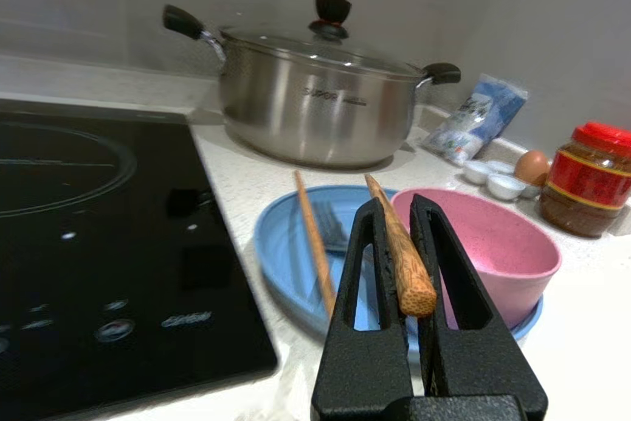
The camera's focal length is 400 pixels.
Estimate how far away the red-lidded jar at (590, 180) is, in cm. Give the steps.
Real size ≈ 12.1 cm
Edges: (569, 232), (613, 127)
Size in pixels = √((613 - 569)² + (232 - 127)²) = 114 px
Distance = focal length · real size / size in pixels = 400 · 12.1 / 114 = 42.5 cm
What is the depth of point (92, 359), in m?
0.172
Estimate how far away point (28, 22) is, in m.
0.476
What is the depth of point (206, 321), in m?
0.204
